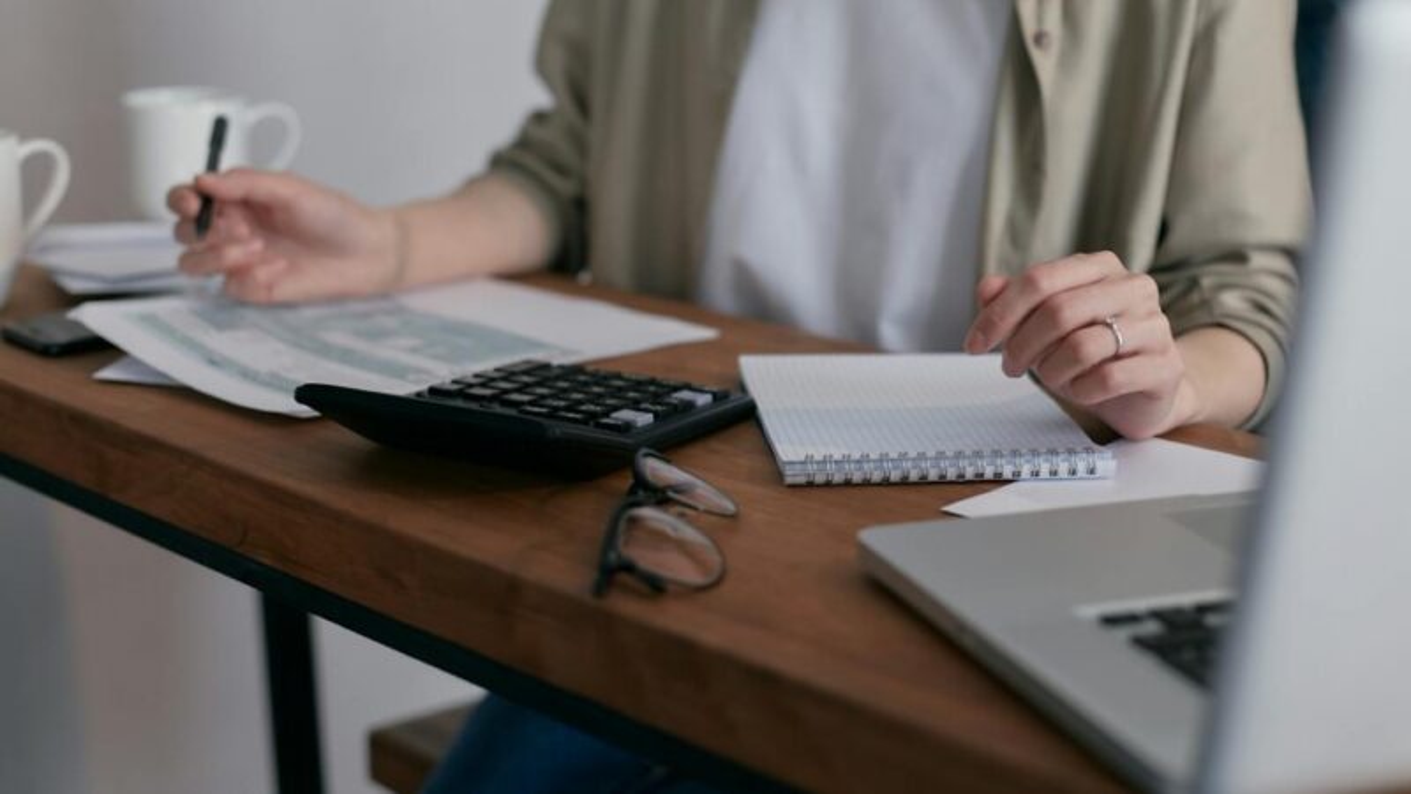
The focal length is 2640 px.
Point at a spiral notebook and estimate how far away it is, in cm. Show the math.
Location: (912, 420)
Edges: (757, 403), (1110, 452)
Size in the image = √((1110 - 757)² + (452 - 403)²) = 356 px
Actual size ≈ 14.7 cm
Depth = focal length · actual size / size in the image = 2640 · 14.7 / 356 = 109.0 cm
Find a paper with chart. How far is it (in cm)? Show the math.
Location: (367, 337)
Edges: (82, 322), (706, 327)
Size in the image = √((706 - 82)² + (327 - 322)²) = 624 px
Actual size ≈ 29.4 cm
Depth = focal length · actual size / size in the image = 2640 · 29.4 / 624 = 124.4 cm
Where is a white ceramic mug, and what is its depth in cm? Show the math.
Location: (189, 138)
Edges: (127, 154), (297, 113)
Size in the image = √((297 - 127)² + (154 - 113)²) = 175 px
Actual size ≈ 9.6 cm
Depth = focal length · actual size / size in the image = 2640 · 9.6 / 175 = 144.8 cm
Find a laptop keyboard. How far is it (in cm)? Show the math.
Location: (1175, 634)
Edges: (1097, 620), (1217, 641)
Size in the image = √((1217 - 1097)² + (641 - 620)²) = 122 px
Actual size ≈ 3.9 cm
Depth = focal length · actual size / size in the image = 2640 · 3.9 / 122 = 84.4 cm
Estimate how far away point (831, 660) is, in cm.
85.5
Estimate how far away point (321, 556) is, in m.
0.993
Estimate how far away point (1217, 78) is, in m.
1.253
